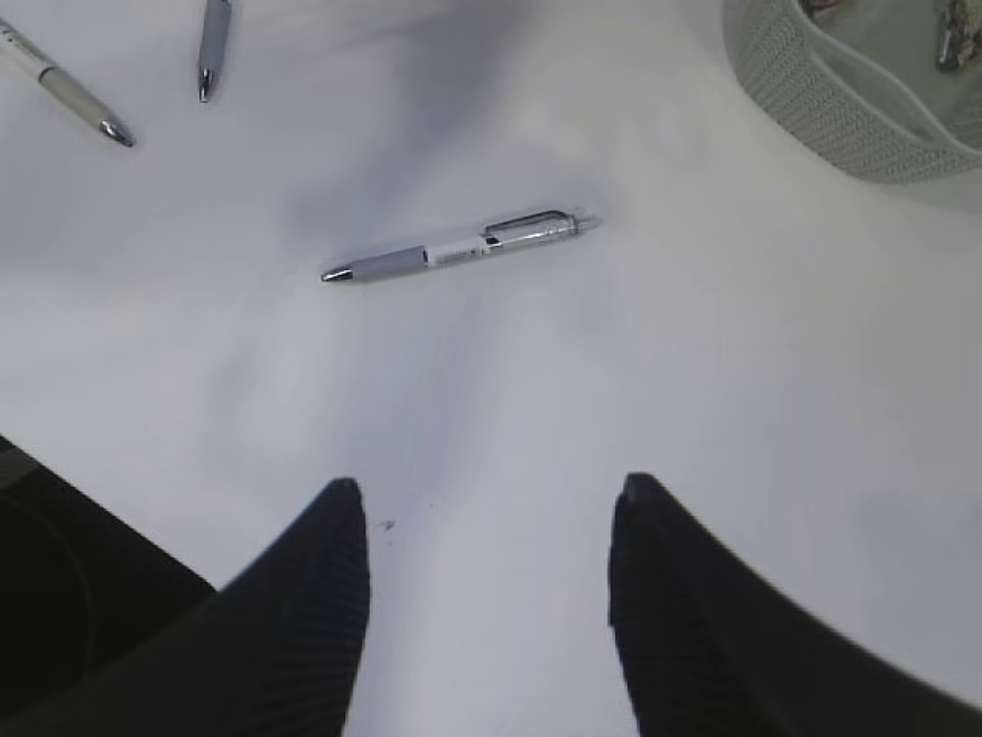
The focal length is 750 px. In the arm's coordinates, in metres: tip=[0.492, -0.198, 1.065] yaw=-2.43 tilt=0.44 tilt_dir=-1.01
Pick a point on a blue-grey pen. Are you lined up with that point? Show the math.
Blue-grey pen: pixel (209, 29)
Where the gripper would land: (439, 393)
Gap right in the picture ~ -0.118 m
Gap up in the picture ~ 0.190 m
Picture right, in the arm's axes = (cos(yaw), sin(yaw)) = (cos(-2.43), sin(-2.43)) = (-0.757, -0.653)
Picture up, in the arm's axes = (-sin(yaw), cos(yaw)) = (0.653, -0.757)
Move = gap right * picture right + gap up * picture up = -0.118 * (-0.757, -0.653) + 0.190 * (0.653, -0.757) = (0.213, -0.067) m
Goal = tip + move = (0.492, -0.198) + (0.213, -0.067) = (0.705, -0.265) m
Length of the move = sqrt(0.213**2 + (-0.067)**2) = 0.223 m
Lined up (within 0.02 m)? 0.223 >= 0.02, so no
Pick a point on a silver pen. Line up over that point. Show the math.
Silver pen: pixel (550, 226)
Where the gripper would land: (439, 393)
Gap right in the picture ~ 0.059 m
Gap up in the picture ~ 0.089 m
Picture right, in the arm's axes = (cos(yaw), sin(yaw)) = (cos(-2.43), sin(-2.43)) = (-0.757, -0.653)
Picture up, in the arm's axes = (-sin(yaw), cos(yaw)) = (0.653, -0.757)
Move = gap right * picture right + gap up * picture up = 0.059 * (-0.757, -0.653) + 0.089 * (0.653, -0.757) = (0.013, -0.106) m
Goal = tip + move = (0.492, -0.198) + (0.013, -0.106) = (0.505, -0.304) m
Length of the move = sqrt(0.013**2 + (-0.106)**2) = 0.107 m
Lined up before moving (within 0.02 m)? 0.107 >= 0.02, so no
